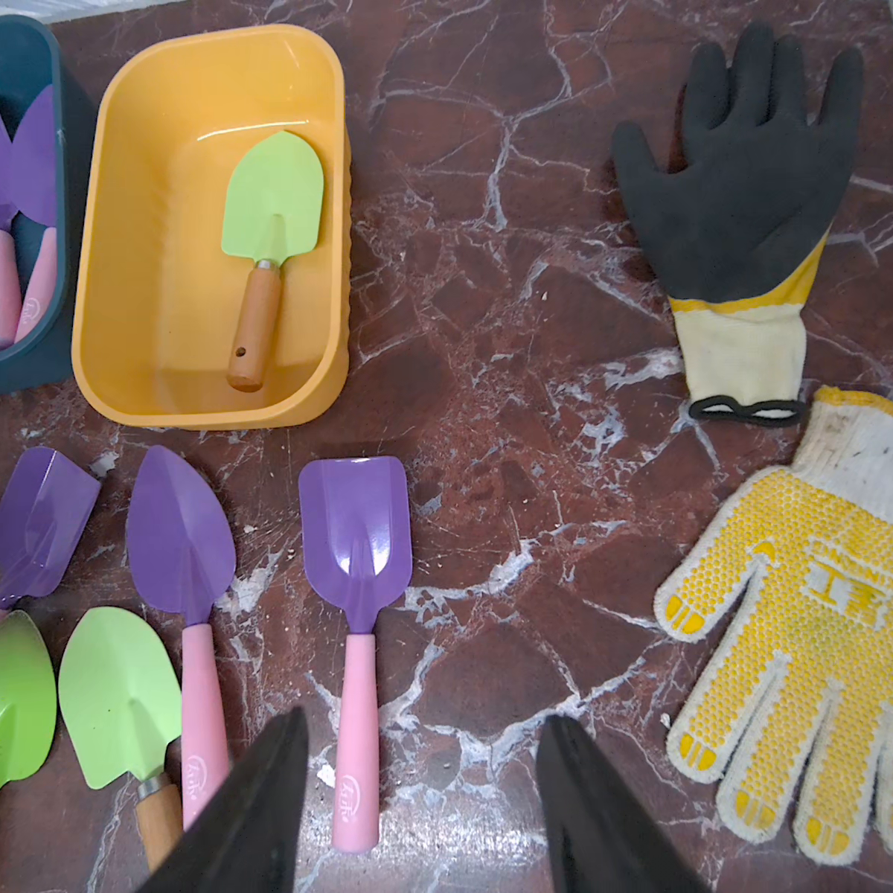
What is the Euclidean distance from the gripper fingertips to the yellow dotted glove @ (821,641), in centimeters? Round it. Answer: 29 cm
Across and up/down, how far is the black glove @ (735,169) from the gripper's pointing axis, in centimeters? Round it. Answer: 19 cm right / 9 cm up
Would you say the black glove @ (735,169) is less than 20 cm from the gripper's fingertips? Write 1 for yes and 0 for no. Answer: 0
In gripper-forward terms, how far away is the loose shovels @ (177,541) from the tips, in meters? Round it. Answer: 0.21 m
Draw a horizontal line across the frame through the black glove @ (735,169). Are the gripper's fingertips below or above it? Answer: below
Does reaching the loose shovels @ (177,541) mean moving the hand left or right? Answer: left
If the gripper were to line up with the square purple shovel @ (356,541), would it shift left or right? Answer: left
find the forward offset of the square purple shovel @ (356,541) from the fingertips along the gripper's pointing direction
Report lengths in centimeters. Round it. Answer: 19 cm
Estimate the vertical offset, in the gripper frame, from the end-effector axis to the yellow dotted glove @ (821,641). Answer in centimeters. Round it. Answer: 13 cm down
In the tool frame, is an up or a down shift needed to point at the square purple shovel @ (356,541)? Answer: down
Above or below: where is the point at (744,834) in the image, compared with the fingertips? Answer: below
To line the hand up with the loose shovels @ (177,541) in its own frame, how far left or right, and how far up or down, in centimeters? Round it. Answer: 16 cm left / 11 cm down
